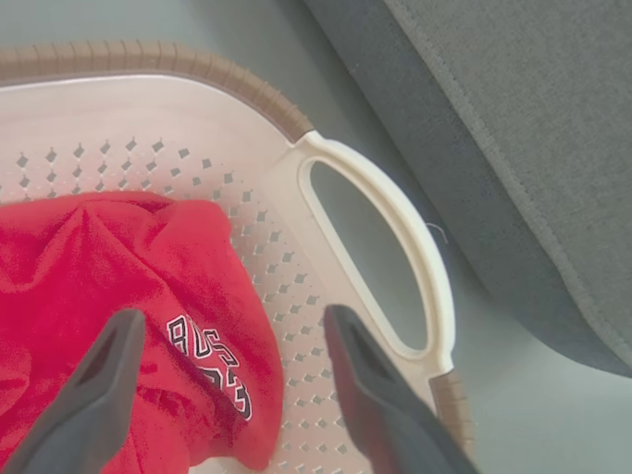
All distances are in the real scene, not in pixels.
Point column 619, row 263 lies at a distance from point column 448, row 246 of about 11.7 centimetres.
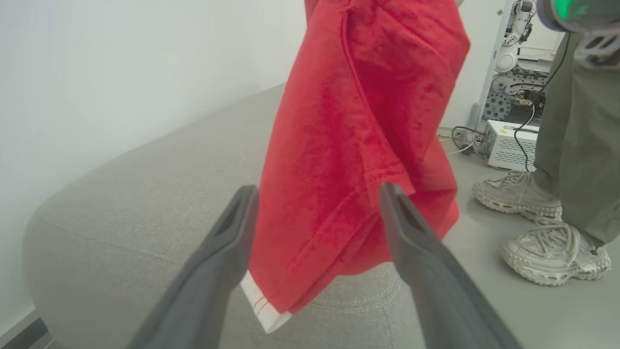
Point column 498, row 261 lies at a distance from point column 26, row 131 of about 115.1 centimetres.
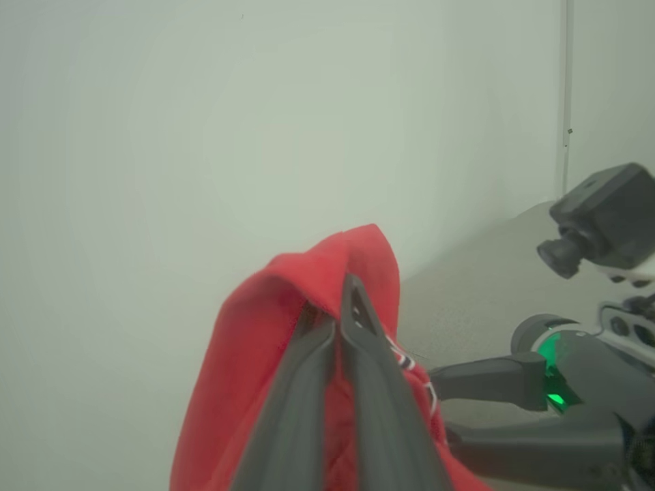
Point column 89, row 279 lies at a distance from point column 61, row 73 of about 28.3 centimetres.
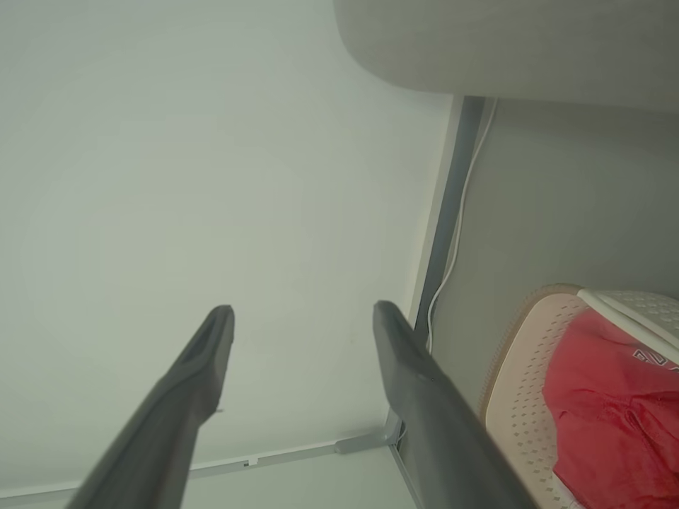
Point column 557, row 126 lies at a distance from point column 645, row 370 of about 37.2 centimetres.
